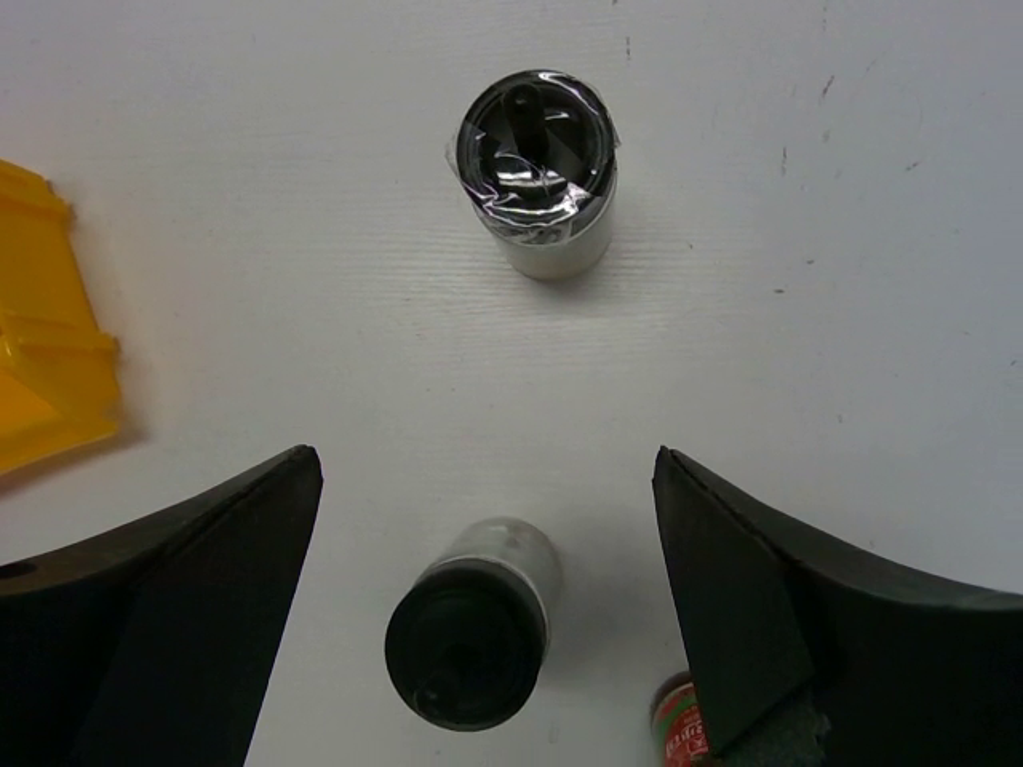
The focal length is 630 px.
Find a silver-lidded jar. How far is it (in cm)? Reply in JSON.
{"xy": [534, 163], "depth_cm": 23.5}
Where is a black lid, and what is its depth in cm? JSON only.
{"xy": [464, 647], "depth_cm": 23.6}
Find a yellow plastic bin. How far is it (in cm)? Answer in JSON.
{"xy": [58, 384], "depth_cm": 32.7}
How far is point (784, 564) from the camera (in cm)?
8.1
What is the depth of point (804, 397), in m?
0.33
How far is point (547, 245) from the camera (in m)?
0.26
